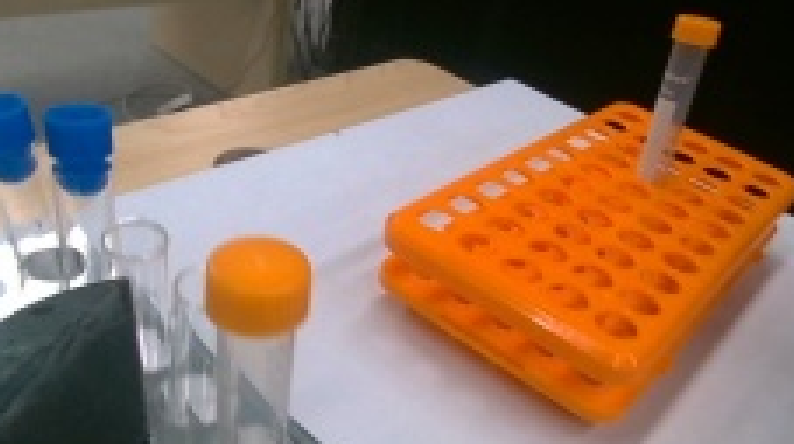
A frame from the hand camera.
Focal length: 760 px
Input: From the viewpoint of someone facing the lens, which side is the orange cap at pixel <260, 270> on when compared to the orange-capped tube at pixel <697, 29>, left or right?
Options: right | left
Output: right
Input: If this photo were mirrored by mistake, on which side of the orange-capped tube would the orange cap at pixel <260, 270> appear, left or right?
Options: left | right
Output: right
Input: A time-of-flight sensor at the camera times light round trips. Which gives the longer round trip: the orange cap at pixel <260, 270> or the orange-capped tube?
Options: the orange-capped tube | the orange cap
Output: the orange-capped tube
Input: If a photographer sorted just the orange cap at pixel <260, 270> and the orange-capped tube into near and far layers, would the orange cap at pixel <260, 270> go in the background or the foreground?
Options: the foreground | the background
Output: the foreground
